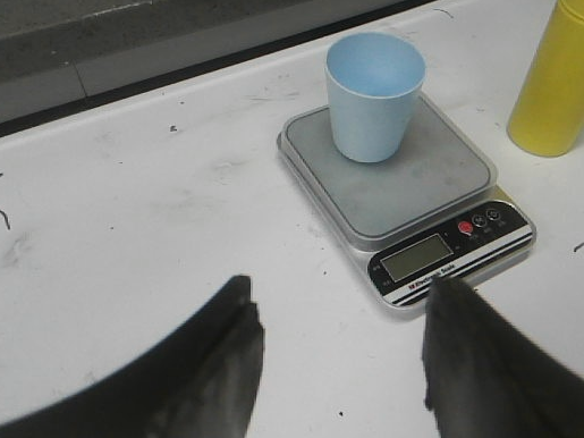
Prompt: Tell me how far it is between the pale blue cup near (375,70) and the scale near (423,213). Use meters. Digits only.
Response: 0.119

Prompt: Would you mind estimating how wide the pale blue cup near (375,70) is? Use meters. Digits only.
Response: 0.064

Prompt: What's the camera depth reading for the pale blue cup near (375,70)? Use meters. Digits only.
Response: 0.441

Prompt: how far away is the scale near (423,213) from the camera in this shot
Use meters. Digits only.
Response: 0.428

Prompt: Report the longest visible dimension of the pale blue cup near (375,70). Use meters. Digits only.
Response: 0.099

